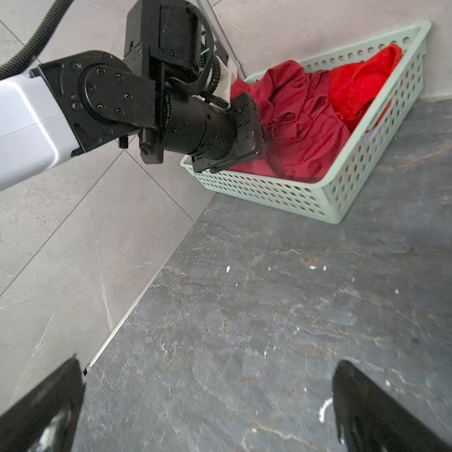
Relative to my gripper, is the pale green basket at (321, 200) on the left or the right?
Right, as far as I can tell.
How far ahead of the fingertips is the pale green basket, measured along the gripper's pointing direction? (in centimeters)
20.9 centimetres in the pointing direction.
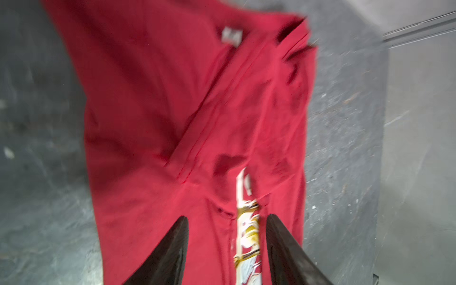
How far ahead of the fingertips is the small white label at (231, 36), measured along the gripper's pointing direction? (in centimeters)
10.5 centimetres in the pointing direction.
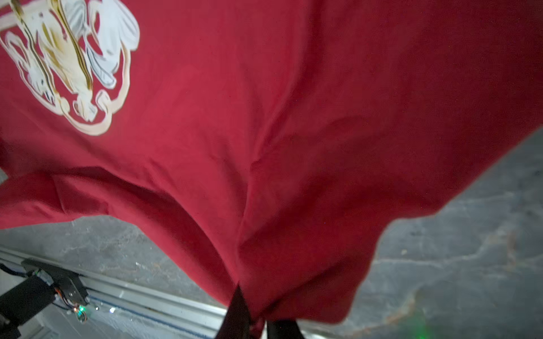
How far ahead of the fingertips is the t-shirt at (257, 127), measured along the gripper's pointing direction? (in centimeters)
5.6 centimetres in the pointing direction.
